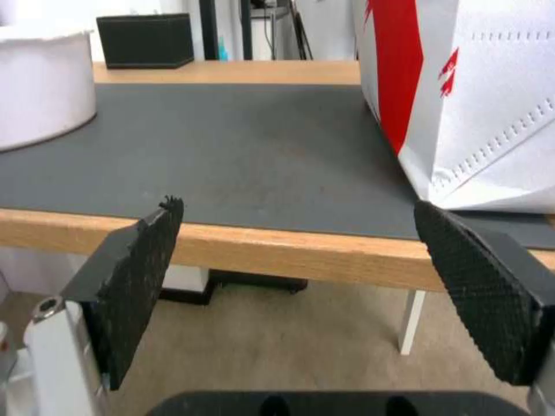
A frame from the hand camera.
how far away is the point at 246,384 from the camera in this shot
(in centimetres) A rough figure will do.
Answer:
102 cm.
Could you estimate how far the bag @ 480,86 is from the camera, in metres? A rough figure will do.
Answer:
0.19 m.
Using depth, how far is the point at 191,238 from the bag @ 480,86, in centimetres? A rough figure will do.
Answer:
22 cm.
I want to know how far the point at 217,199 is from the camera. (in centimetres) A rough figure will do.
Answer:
25 cm.
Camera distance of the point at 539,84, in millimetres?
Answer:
180 mm.
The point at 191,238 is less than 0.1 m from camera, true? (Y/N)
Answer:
N.
